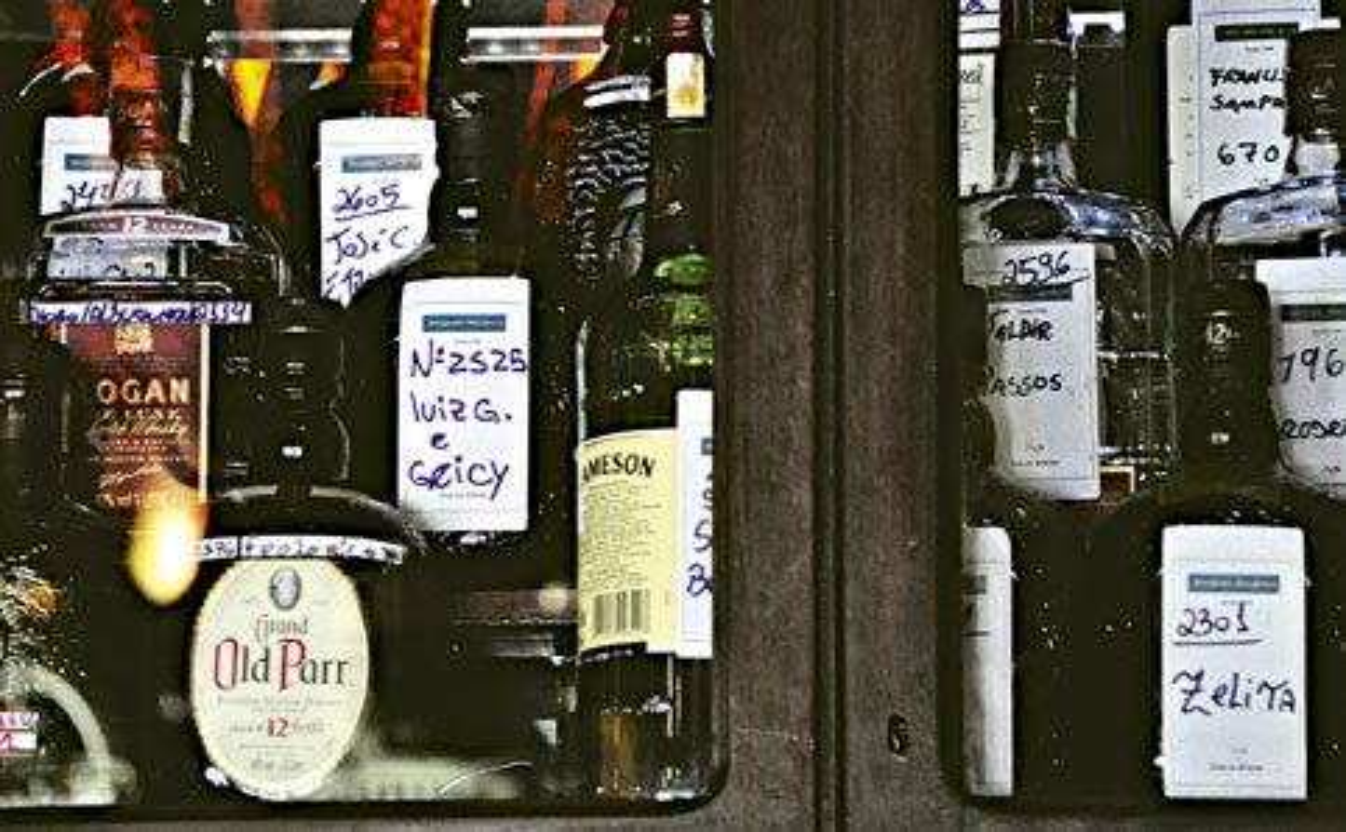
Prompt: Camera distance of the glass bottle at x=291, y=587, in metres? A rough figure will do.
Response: 1.72

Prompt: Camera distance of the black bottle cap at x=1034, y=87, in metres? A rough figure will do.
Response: 1.83

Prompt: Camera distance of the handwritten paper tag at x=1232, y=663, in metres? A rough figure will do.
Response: 1.71

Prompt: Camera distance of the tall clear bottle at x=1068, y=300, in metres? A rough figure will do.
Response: 1.78

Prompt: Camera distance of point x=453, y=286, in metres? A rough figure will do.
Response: 1.82

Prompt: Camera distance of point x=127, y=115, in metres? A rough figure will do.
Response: 1.87

